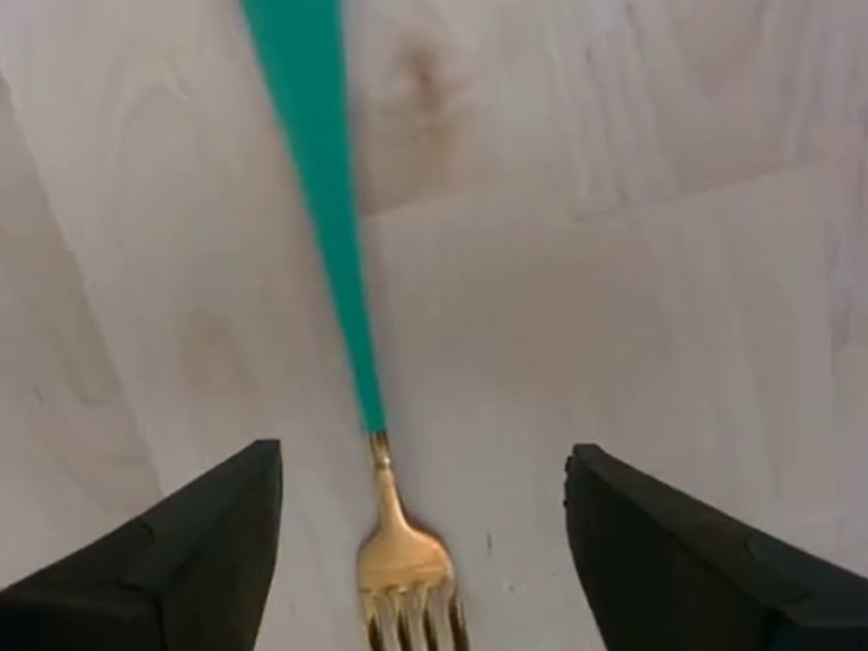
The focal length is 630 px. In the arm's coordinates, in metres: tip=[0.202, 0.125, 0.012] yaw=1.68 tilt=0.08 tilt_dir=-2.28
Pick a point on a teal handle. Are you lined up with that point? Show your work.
Teal handle: pixel (315, 67)
Where the gripper would land: (420, 413)
Gap right in the image ≈ -0.021 m
Gap up in the image ≈ 0.066 m
Image right, in the arm's axes = (cos(yaw), sin(yaw)) = (cos(1.68), sin(1.68)) = (-0.109, 0.994)
Image up, in the arm's axes = (-sin(yaw), cos(yaw)) = (-0.994, -0.109)
Move = gap right · image right + gap up · image up = -0.021 · (-0.109, 0.994) + 0.066 · (-0.994, -0.109) = (-0.063, -0.028) m
New position = tip + move = (0.202, 0.125) + (-0.063, -0.028) = (0.139, 0.097) m
Distance to move = √((-0.063)² + (-0.028)²) = 0.069 m
Lined up (within 0.02 m)? 0.069 ≥ 0.02, so no
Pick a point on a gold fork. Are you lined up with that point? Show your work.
Gold fork: pixel (407, 583)
Where the gripper would land: (420, 413)
Gap right in the image ≈ -0.001 m
Gap up in the image ≈ -0.041 m
Image right, in the arm's axes = (cos(yaw), sin(yaw)) = (cos(1.68), sin(1.68)) = (-0.109, 0.994)
Image up, in the arm's axes = (-sin(yaw), cos(yaw)) = (-0.994, -0.109)
Move = gap right · image right + gap up · image up = -0.001 · (-0.109, 0.994) + (-0.041) · (-0.994, -0.109) = (0.041, 0.003) m
New position = tip + move = (0.202, 0.125) + (0.041, 0.003) = (0.243, 0.128) m
Distance to move = √(0.041² + 0.003²) = 0.041 m
Lined up (within 0.02 m)? 0.041 ≥ 0.02, so no
